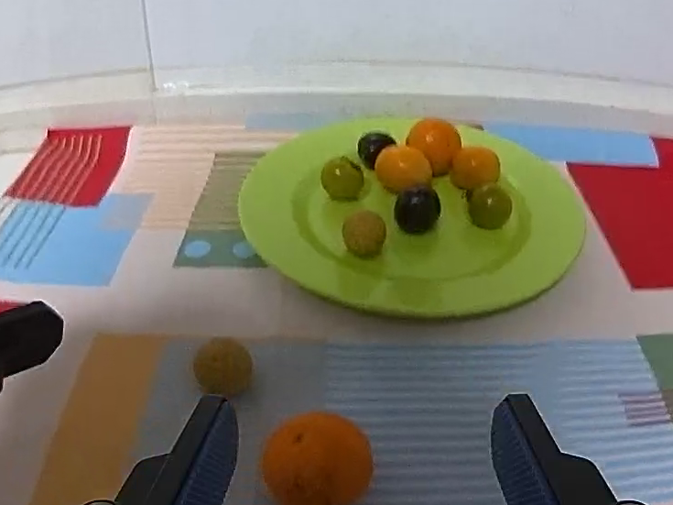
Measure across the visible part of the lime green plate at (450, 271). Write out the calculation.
Physical span ≈ 21.4 cm
Opposite edges: (240, 191), (581, 245)
Span in the image = √((581 − 240)² + (245 − 191)²) = 345 px
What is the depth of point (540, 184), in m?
0.375
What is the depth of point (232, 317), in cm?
29.3
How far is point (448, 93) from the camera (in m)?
0.435
